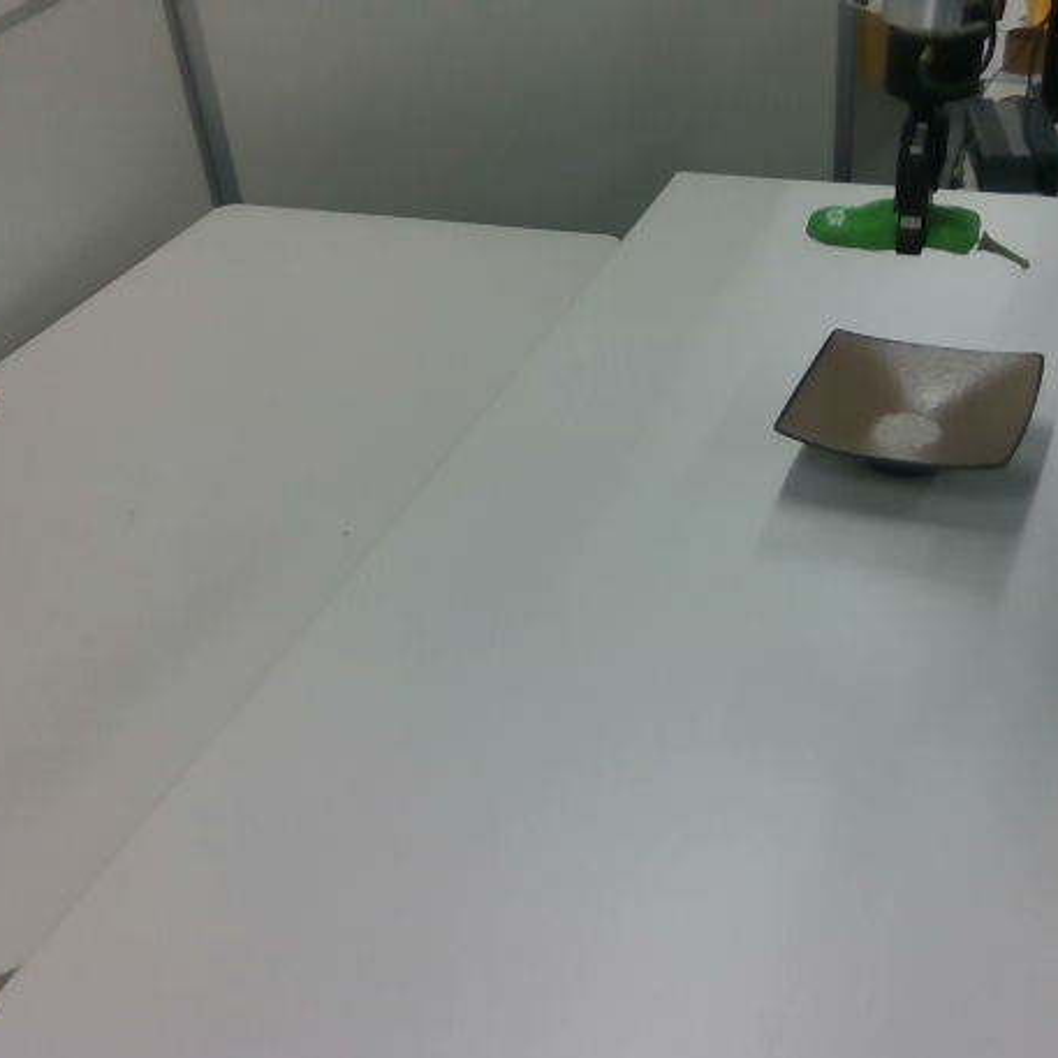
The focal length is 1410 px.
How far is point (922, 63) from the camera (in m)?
1.091
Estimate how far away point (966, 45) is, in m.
1.085
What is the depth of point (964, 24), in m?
1.066
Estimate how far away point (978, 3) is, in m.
1.061
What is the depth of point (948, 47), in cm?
108.0
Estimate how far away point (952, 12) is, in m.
1.060
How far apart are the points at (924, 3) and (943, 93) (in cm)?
7.1
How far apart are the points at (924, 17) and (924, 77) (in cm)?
4.6
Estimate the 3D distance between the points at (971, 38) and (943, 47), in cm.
3.9
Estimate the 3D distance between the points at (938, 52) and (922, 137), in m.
0.064
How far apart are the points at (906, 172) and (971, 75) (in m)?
0.087
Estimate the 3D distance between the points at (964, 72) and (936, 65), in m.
0.024
